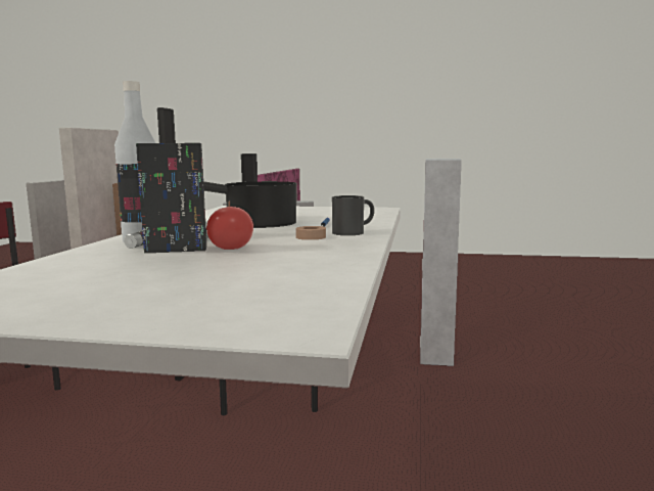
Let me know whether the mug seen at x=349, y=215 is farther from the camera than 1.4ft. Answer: Yes
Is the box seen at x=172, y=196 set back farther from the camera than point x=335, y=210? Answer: No
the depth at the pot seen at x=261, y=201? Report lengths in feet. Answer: 3.8ft, roughly.
